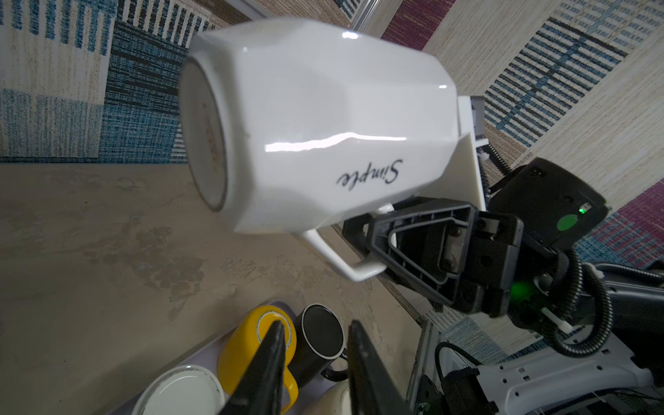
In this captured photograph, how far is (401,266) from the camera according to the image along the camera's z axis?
14.2 centimetres

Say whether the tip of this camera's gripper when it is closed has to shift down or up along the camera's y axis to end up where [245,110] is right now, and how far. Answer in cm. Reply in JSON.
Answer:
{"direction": "up", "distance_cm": 7.3}

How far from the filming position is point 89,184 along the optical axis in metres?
0.419

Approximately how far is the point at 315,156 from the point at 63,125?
0.575 m

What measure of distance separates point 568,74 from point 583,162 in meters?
0.183

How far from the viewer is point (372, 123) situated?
82 mm

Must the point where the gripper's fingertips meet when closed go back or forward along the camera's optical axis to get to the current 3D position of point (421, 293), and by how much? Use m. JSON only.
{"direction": "forward", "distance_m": 0.063}

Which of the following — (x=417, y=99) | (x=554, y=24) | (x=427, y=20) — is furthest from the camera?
(x=427, y=20)

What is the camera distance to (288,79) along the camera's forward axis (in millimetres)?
65

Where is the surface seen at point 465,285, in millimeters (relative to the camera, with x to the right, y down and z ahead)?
(97, 52, 153)

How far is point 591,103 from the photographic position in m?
0.497

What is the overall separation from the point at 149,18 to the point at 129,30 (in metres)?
0.039

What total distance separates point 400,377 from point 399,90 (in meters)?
0.592

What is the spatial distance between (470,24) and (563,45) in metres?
0.199

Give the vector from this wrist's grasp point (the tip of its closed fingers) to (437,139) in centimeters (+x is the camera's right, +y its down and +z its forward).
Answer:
(5.5, -7.7, 1.2)

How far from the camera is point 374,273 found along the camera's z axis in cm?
13.8

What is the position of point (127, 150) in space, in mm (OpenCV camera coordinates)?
(-423, -103, 515)

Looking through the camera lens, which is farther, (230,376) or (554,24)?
(554,24)

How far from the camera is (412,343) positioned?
607 mm

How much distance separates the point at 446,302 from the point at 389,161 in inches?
4.44

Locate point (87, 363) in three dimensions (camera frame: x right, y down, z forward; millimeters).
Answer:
(-264, 175, 265)

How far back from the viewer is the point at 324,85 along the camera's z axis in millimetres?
71

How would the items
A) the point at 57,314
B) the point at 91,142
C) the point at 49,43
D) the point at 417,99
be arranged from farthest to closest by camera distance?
1. the point at 91,142
2. the point at 49,43
3. the point at 57,314
4. the point at 417,99

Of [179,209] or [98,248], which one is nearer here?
[98,248]

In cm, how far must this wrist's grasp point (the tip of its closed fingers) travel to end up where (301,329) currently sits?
27.4

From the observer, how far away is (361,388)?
2.65 inches
